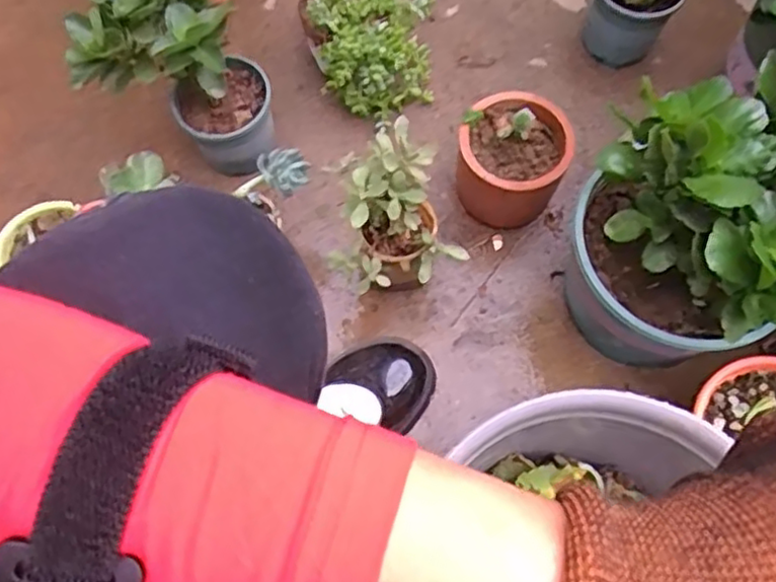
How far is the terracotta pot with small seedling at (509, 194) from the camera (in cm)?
77.5
